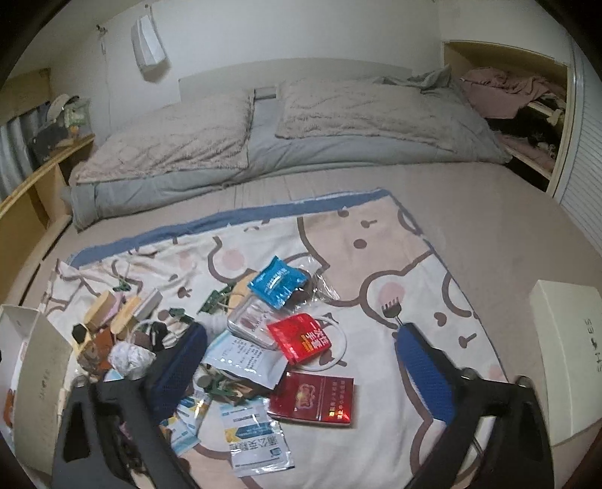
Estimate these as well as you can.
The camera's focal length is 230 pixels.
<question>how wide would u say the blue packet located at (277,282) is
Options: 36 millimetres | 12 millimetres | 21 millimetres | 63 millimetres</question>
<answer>63 millimetres</answer>
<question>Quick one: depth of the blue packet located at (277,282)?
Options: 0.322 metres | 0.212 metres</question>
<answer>0.322 metres</answer>
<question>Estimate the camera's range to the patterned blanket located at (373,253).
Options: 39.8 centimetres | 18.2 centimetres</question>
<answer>39.8 centimetres</answer>
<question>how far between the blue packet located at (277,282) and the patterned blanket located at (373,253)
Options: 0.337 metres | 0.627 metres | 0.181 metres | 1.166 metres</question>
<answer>0.181 metres</answer>
